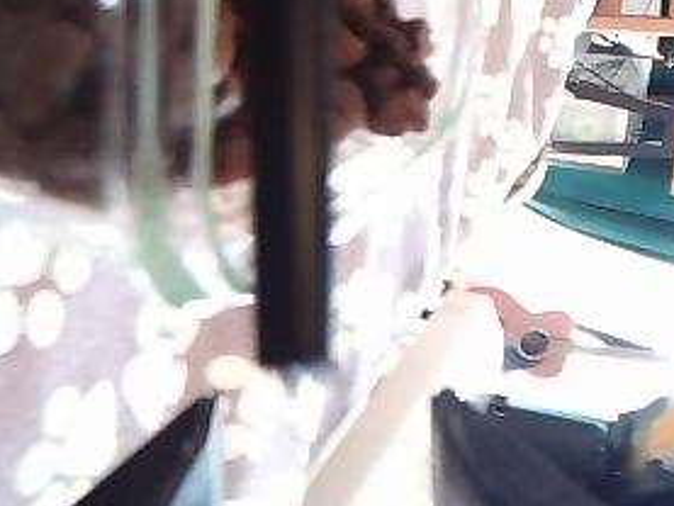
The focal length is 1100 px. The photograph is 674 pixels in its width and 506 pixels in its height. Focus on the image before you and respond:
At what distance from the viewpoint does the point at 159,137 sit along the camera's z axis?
0.112 meters

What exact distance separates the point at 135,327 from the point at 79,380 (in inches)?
0.88

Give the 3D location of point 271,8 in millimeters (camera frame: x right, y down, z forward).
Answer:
(-6, -24, 106)

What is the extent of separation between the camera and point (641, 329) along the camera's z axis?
393.6 cm

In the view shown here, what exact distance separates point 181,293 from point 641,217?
12.623 feet

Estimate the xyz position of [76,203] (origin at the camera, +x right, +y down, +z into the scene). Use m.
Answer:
(-0.028, -0.005, 0.118)

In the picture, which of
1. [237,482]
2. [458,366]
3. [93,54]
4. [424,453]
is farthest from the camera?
[458,366]

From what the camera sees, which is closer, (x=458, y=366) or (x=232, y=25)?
(x=232, y=25)

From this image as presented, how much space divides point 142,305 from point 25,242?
0.050 meters

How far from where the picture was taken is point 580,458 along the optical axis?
57.2cm

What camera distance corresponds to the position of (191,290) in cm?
12.3

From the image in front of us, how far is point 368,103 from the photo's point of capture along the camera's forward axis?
0.594 ft

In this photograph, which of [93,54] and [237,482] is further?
[237,482]

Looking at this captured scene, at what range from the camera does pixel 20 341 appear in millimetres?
193

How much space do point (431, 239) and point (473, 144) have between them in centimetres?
6.8

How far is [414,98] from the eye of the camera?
19.1 cm

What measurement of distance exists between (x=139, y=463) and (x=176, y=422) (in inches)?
0.47

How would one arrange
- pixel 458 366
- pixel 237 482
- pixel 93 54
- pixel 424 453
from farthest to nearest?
pixel 458 366
pixel 424 453
pixel 237 482
pixel 93 54

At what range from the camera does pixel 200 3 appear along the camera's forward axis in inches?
4.22

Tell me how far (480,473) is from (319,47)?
0.146 ft

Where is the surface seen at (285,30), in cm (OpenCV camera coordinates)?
(-0.5, -2.2, 10.6)

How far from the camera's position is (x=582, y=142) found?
3296mm

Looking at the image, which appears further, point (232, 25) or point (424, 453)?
point (424, 453)
